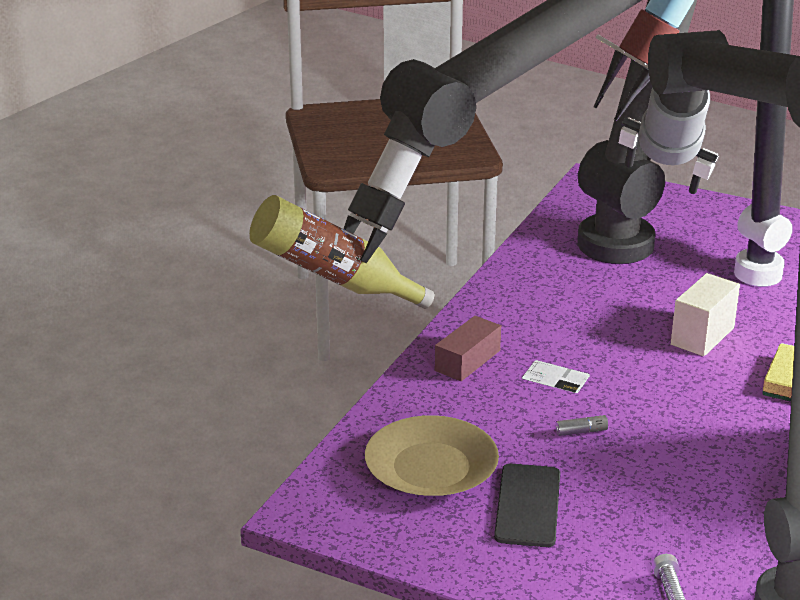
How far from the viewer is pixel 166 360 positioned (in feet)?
11.350

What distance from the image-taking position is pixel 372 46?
5142 millimetres

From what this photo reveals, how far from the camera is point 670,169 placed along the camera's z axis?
4.320 metres

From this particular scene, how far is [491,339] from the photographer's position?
222.8 cm

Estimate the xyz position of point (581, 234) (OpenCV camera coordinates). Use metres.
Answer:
(0.302, -0.109, 2.510)

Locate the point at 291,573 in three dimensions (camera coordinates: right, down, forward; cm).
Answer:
(-20.4, 51.3, 283.2)

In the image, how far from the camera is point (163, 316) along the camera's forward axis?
3626mm

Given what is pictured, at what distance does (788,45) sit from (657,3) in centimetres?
26.9

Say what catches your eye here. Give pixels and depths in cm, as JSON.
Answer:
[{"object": "block", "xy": [704, 314], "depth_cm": 221.5}, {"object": "plate", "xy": [431, 455], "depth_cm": 203.1}]

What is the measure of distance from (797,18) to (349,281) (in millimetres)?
2720

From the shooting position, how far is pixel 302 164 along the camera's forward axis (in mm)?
3294

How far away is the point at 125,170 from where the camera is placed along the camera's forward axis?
4.313 m

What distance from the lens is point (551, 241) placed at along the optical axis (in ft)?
8.387

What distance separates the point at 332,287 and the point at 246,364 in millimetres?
393

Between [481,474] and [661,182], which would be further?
[661,182]

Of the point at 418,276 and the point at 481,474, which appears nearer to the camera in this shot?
the point at 481,474

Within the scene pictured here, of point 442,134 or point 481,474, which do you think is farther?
point 442,134

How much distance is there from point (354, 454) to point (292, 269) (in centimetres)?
181.7
